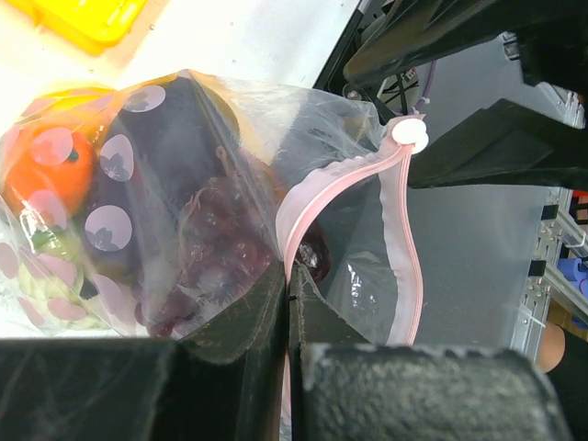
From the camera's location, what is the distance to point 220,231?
19.9cm

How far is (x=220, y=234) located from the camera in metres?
0.20

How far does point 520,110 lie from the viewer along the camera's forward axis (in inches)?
8.43

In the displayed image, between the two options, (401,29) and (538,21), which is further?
(401,29)

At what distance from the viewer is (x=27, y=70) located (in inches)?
13.50

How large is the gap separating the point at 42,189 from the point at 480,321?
0.61 m

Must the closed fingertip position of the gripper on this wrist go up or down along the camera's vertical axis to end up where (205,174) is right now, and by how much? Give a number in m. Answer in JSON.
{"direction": "up", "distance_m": 0.042}

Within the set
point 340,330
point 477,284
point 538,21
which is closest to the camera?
point 340,330

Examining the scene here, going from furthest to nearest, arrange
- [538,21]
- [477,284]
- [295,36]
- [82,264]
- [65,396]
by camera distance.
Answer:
[477,284] > [295,36] > [82,264] > [538,21] > [65,396]

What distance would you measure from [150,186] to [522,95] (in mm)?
760

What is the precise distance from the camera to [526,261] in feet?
2.27

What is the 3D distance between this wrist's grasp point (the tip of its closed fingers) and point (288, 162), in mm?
61

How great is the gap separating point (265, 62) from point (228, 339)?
1.432ft

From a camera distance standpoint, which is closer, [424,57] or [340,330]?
[340,330]

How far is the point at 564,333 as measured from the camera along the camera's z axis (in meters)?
0.83

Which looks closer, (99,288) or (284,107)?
(284,107)

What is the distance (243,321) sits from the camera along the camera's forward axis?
0.293 ft

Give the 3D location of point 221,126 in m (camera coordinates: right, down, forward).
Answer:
(-0.037, -0.048, 0.203)

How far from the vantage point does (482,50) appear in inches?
26.88

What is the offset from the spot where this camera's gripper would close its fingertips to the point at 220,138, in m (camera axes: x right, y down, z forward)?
(-0.036, -0.060, 0.054)

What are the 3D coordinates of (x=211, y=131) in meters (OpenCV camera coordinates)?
(-0.042, -0.045, 0.206)

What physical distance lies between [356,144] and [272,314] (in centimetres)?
12.2

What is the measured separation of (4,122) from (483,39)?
361 mm

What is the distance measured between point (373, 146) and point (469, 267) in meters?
0.49

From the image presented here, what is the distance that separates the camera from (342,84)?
510 millimetres

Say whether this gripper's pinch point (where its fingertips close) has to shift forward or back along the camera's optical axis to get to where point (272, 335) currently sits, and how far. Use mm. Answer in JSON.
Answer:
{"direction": "back", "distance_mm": 60}

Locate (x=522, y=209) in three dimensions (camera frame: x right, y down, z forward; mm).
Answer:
(411, -19, 701)
